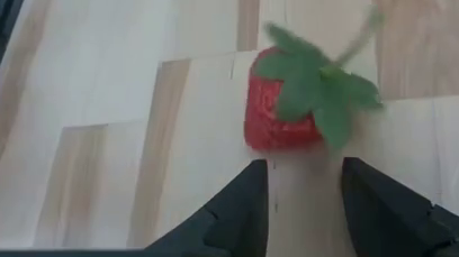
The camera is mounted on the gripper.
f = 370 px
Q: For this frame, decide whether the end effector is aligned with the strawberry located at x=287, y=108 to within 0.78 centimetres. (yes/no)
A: No
